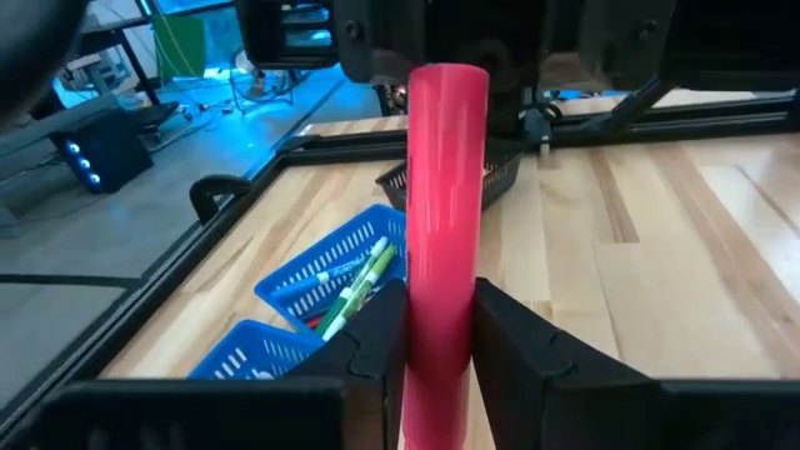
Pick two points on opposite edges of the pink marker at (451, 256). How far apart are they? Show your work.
True size ≈ 1.5 cm
Endpoints: (407, 255), (475, 258)
Size in the image = √((475 - 407)² + (258 - 255)²) = 68 px
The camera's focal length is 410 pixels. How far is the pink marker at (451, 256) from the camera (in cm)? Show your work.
Distance from the camera = focal length × true size / size in the image = 410 × 1.5 / 68 = 9.0 cm
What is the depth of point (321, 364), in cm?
6.2
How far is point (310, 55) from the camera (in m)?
0.15
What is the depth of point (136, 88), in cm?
396.9
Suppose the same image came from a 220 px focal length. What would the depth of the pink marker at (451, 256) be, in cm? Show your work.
Distance from the camera = focal length × true size / size in the image = 220 × 1.5 / 68 = 4.9 cm
